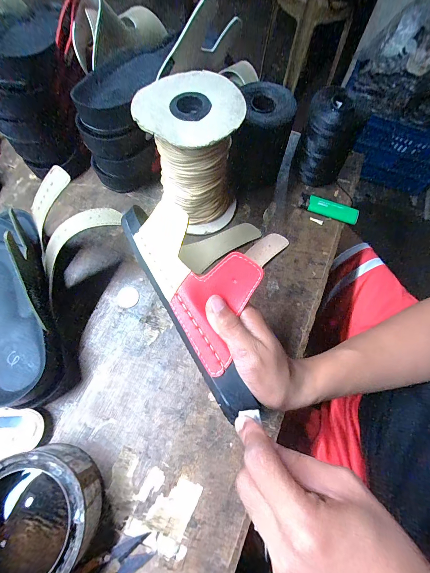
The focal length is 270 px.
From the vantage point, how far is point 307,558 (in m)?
0.14

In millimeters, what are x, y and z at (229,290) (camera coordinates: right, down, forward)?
(13, 3, 233)

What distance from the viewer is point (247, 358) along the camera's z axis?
217 mm

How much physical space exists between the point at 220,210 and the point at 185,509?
33.0 cm

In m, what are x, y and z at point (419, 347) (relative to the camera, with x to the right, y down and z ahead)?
(0.208, 0.062, 0.275)

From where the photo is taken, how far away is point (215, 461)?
26.6 cm

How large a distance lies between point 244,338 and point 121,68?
1.163 feet

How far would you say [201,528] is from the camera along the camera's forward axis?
24.7 cm

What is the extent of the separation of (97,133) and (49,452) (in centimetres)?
32.3

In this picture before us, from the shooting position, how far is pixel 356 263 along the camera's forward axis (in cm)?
48.2

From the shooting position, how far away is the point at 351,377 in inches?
10.17

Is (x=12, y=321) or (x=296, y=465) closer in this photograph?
(x=296, y=465)

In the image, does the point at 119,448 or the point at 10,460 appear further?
the point at 119,448

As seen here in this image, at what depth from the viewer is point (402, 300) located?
45.9 cm

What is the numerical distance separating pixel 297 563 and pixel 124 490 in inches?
6.94

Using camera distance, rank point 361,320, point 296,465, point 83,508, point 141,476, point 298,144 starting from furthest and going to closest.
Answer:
point 361,320 → point 298,144 → point 141,476 → point 83,508 → point 296,465

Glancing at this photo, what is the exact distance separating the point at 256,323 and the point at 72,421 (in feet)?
0.71

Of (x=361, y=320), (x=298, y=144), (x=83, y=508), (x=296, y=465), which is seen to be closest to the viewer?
(x=296, y=465)

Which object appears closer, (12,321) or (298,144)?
(12,321)

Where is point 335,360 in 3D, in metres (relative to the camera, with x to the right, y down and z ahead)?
(0.117, 0.072, 0.261)

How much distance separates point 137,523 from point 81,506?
60 millimetres

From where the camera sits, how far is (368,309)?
0.46m

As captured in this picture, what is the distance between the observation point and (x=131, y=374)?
0.969 ft
